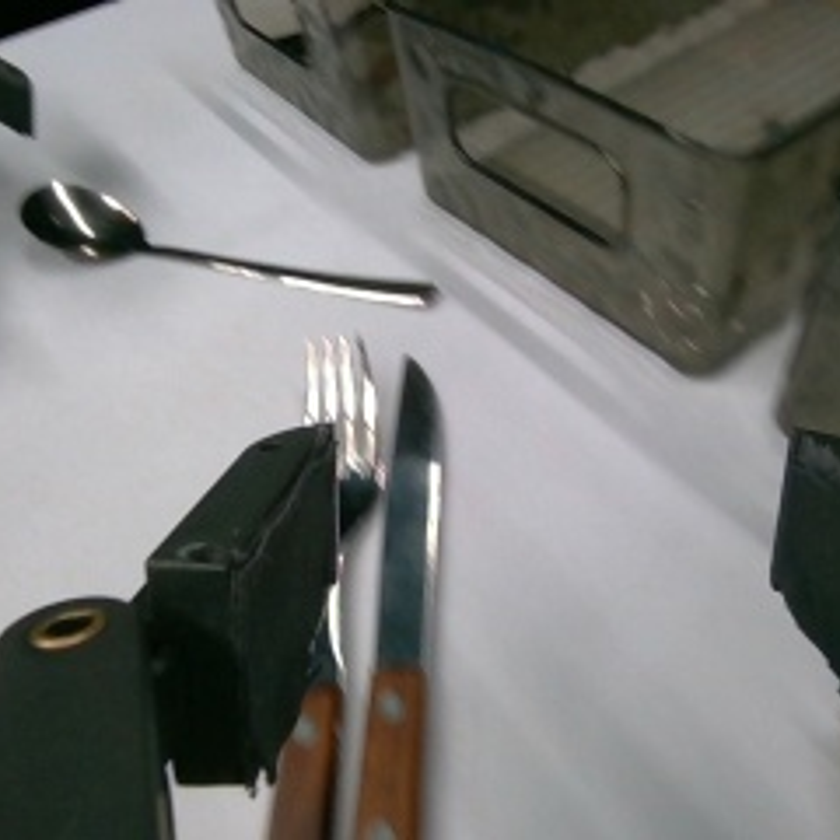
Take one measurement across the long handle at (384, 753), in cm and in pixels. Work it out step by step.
Actual size ≈ 1.2 cm
Endpoints: (364, 753), (420, 755)
Size in pixels = √((420 - 364)² + (755 - 753)²) = 56 px
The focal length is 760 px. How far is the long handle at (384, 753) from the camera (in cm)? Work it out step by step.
Distance = focal length · actual size / size in pixels = 760 · 1.2 / 56 = 16.3 cm
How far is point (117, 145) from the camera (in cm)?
37.1
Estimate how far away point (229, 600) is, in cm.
6.7
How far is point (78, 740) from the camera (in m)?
0.053
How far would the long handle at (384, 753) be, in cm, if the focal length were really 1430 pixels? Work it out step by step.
Distance = focal length · actual size / size in pixels = 1430 · 1.2 / 56 = 30.6 cm
